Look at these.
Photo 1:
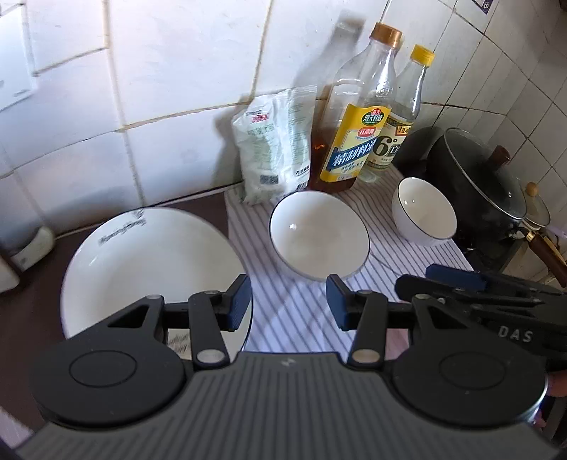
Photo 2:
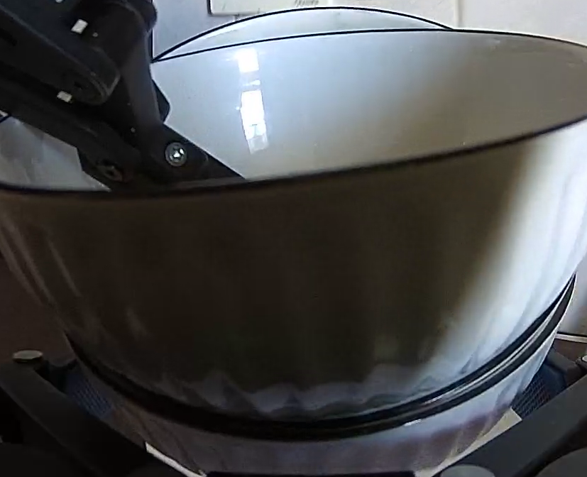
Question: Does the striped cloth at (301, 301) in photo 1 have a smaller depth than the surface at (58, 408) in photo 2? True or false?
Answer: False.

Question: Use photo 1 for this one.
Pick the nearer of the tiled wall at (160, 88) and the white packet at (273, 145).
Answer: The tiled wall.

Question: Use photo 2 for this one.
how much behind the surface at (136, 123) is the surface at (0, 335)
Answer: Approximately 26.8 centimetres.

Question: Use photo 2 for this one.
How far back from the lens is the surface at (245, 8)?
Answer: Approximately 33.1 centimetres.

